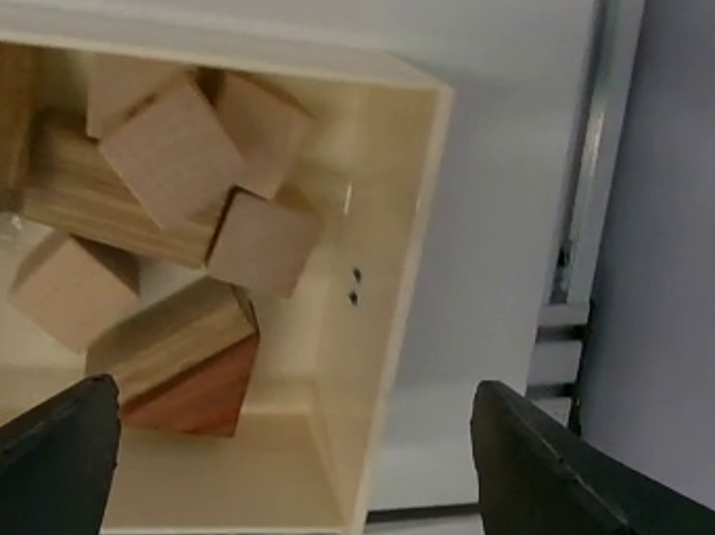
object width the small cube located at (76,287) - 0.035 meters.
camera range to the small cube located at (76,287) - 0.263 meters.
